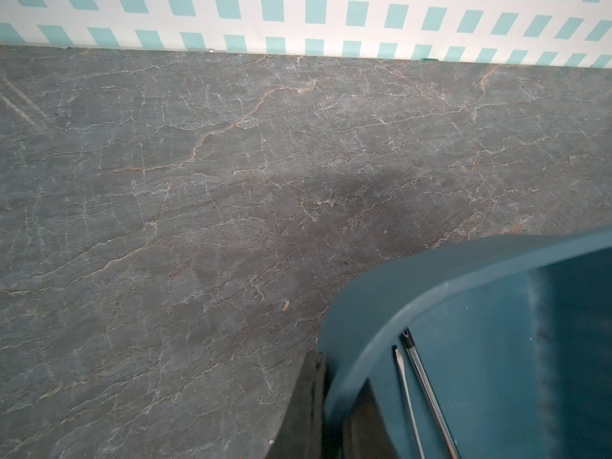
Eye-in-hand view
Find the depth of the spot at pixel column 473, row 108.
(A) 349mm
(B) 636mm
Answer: (A) 349mm
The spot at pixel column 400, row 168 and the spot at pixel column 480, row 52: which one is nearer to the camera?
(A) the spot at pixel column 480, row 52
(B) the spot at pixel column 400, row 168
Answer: (B) the spot at pixel column 400, row 168
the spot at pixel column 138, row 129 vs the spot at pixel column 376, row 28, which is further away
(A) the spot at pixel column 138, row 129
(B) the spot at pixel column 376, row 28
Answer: (B) the spot at pixel column 376, row 28
